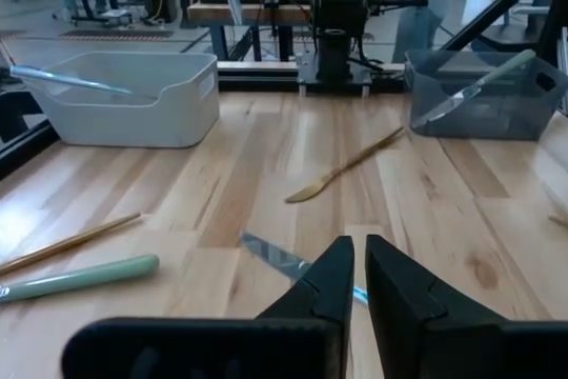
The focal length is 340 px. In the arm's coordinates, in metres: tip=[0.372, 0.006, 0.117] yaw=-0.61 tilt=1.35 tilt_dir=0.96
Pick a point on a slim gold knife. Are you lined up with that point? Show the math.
Slim gold knife: at (345, 165)
Going straight down, the gripper lands: below the picture
Offset right in the picture: about 0.006 m
Offset up in the picture: about 0.267 m
Picture right, in the arm's axes = (cos(yaw), sin(yaw)) = (cos(-0.61), sin(-0.61)) = (0.820, -0.573)
Picture up, in the arm's axes = (-sin(yaw), cos(yaw)) = (0.573, 0.820)
Move = offset right * picture right + offset up * picture up = 0.006 * (0.820, -0.573) + 0.267 * (0.573, 0.820) = (0.158, 0.216) m
New position = tip + move = (0.372, 0.006) + (0.158, 0.216) = (0.530, 0.222) m
Length of the move = sqrt(0.158^2 + 0.216^2) = 0.268 m
Lined up (within 0.02 m)? 0.268 >= 0.02, so no
